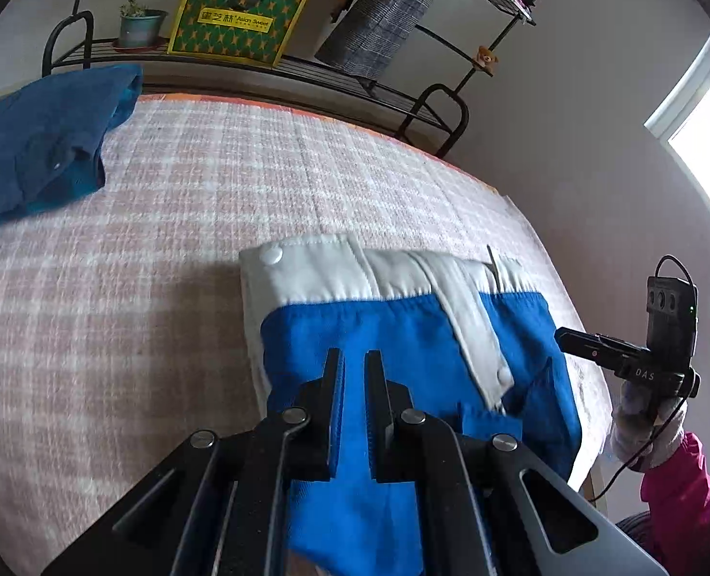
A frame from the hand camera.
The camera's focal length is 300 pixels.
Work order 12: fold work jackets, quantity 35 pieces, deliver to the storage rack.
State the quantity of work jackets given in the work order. The work order gives a quantity of 35 pieces.
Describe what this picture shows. A black two-fingered gripper is held over a blue and light grey garment on a plaid-covered surface, with another gripper held by a gloved hand at the right.
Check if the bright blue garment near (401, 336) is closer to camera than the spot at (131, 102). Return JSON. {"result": true}
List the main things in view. Blue and grey garment, dark blue cloth, plaid cover, black grippers, gloved hand, metal rack, potted plant, green and yellow box
